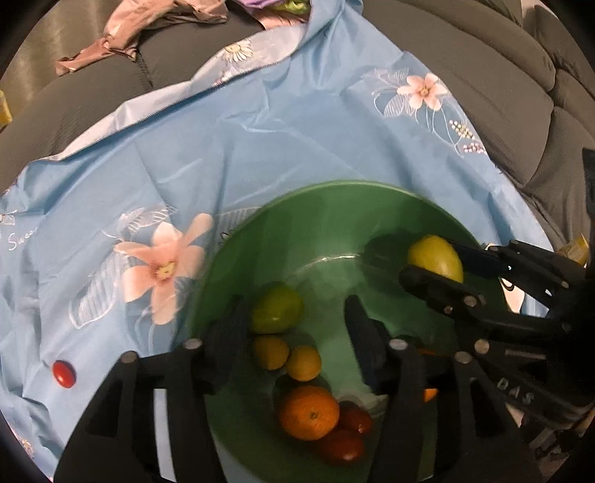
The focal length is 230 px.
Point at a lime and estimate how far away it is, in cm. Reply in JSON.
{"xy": [277, 311], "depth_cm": 15.3}
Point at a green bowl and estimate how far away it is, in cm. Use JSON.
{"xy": [335, 240], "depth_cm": 18.0}
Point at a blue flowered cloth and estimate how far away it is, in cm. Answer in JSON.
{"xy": [108, 229], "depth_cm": 20.1}
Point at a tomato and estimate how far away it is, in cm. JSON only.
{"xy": [354, 418], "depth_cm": 12.1}
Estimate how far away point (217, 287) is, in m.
0.120
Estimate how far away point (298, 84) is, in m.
0.377
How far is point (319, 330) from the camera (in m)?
0.168
